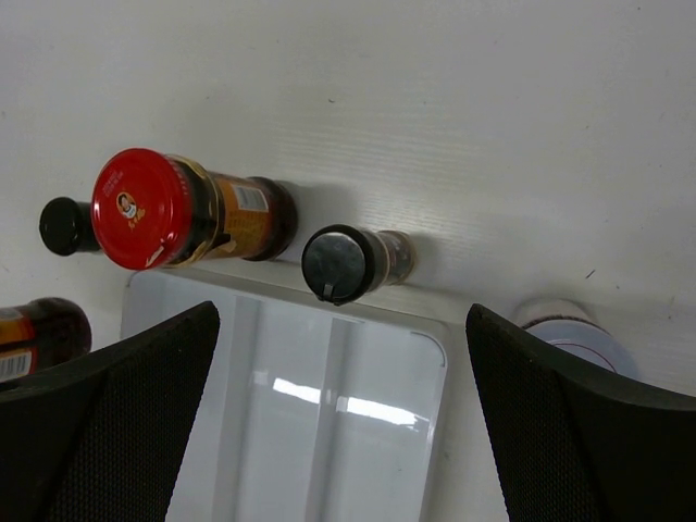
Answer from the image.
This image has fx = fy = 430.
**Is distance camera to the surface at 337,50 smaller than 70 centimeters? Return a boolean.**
true

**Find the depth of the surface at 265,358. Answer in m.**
The surface at 265,358 sits about 0.351 meters away.

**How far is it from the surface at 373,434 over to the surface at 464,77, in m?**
I'd say 0.266 meters.

